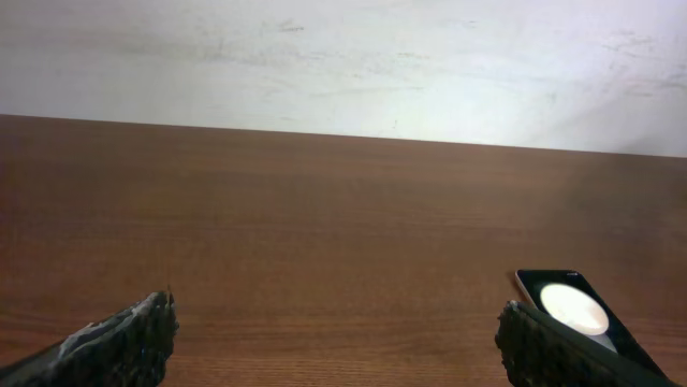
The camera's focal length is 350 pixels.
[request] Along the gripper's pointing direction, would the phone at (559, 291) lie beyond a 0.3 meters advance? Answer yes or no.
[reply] No.
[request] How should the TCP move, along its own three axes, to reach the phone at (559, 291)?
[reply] 20.8 centimeters to the right, 16.0 centimeters down, 18.8 centimeters forward.
